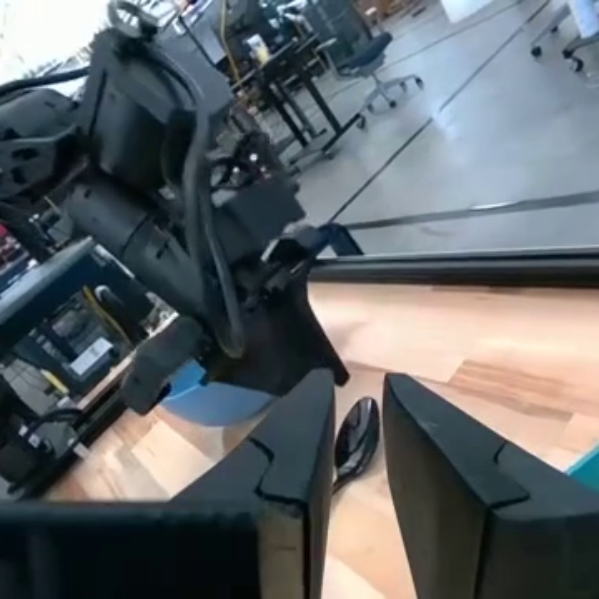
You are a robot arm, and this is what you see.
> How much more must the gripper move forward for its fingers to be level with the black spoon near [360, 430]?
0.203 meters
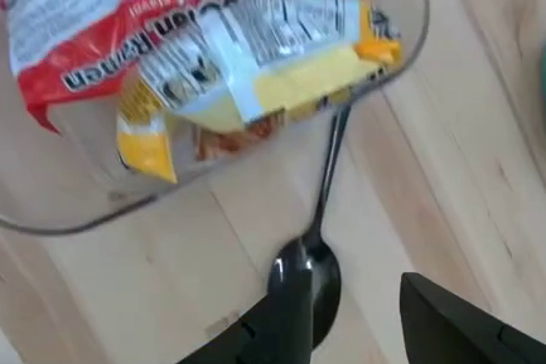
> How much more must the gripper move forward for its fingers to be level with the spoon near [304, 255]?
0.124 meters
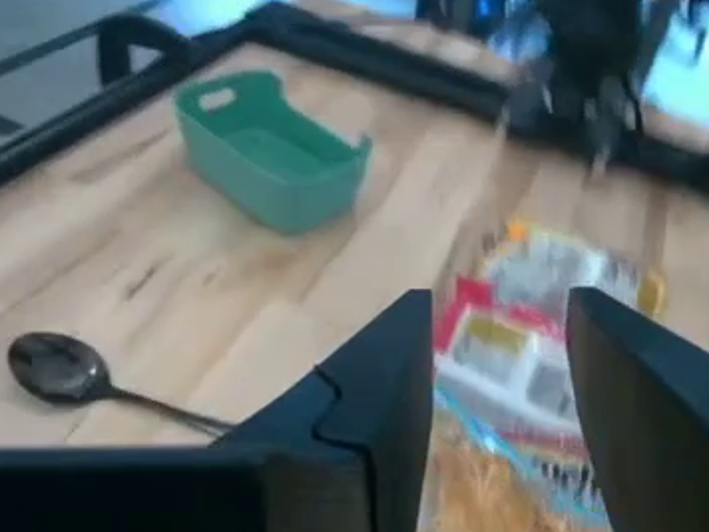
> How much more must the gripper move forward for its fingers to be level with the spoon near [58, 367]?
0.203 meters
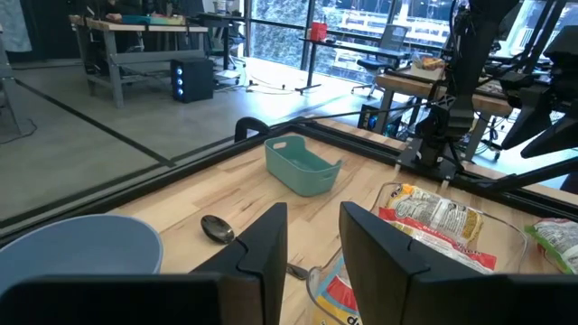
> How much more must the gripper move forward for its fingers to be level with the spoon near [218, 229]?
0.259 meters
